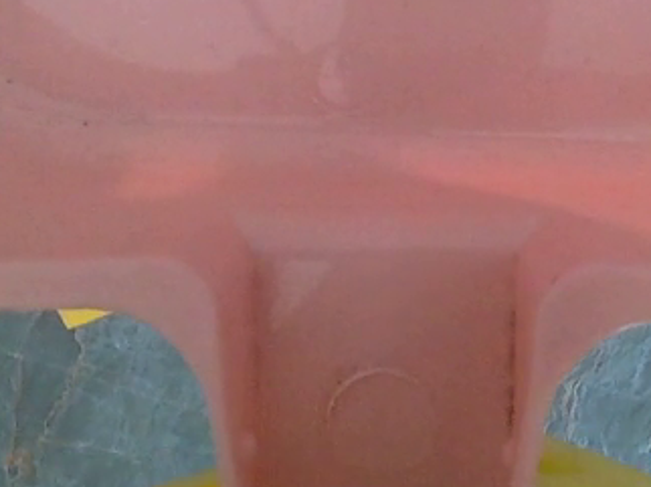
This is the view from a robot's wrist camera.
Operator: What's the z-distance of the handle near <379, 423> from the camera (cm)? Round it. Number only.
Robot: 7
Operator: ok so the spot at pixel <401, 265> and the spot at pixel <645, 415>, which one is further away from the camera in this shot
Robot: spot at pixel <645, 415>
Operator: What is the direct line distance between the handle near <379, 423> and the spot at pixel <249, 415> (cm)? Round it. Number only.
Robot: 1
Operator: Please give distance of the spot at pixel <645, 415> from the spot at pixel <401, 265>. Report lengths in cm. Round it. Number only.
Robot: 19
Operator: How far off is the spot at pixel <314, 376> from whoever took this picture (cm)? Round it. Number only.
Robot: 6
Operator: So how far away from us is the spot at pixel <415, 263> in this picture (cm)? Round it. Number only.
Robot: 6
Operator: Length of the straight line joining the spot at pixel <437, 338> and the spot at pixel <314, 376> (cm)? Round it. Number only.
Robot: 1
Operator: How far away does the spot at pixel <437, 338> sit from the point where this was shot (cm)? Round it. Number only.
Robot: 6
